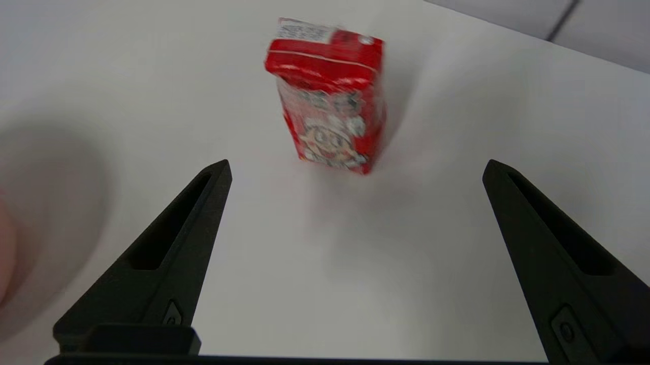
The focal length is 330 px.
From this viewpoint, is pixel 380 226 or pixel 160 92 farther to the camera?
pixel 160 92

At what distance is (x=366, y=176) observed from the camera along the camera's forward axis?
22.2 centimetres

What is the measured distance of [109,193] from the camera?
23.4cm

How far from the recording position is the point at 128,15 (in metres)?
0.304

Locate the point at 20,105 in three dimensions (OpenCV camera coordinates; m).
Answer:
(-0.257, -0.065, 0.275)

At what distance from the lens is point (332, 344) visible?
18.5 centimetres

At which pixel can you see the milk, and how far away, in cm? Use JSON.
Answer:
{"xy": [330, 104], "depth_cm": 15.7}

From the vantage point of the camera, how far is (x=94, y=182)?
239 millimetres

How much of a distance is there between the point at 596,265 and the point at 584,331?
0.019 metres

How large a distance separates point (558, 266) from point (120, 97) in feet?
1.010

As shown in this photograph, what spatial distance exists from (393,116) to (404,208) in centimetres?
7.0

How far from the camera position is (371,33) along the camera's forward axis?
270 millimetres

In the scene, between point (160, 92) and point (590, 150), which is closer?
point (590, 150)

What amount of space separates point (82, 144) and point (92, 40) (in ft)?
0.364

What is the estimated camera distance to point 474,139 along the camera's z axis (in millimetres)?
225

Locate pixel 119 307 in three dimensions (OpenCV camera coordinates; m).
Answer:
(-0.044, 0.027, 0.070)

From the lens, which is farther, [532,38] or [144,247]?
[532,38]

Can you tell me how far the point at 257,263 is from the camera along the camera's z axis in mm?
206
